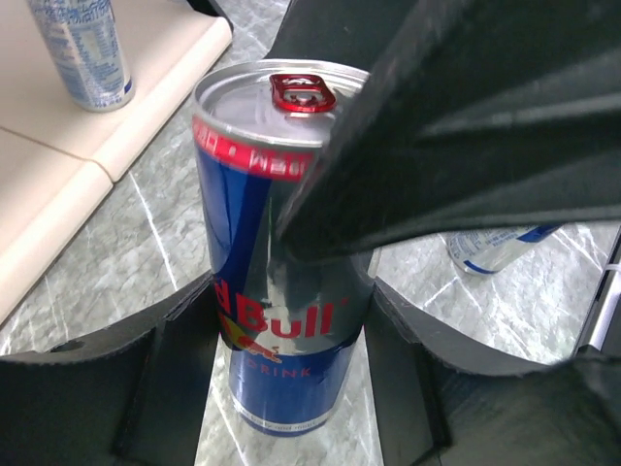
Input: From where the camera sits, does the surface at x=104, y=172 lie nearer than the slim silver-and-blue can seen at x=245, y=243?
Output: No
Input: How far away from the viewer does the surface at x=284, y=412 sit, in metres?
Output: 0.132 m
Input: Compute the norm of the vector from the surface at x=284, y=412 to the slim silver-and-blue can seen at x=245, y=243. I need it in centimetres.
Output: 7.3 cm
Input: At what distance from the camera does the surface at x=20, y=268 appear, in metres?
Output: 0.251 m
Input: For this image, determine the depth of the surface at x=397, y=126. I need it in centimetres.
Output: 5.7 cm
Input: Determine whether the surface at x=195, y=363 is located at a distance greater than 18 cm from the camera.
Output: No
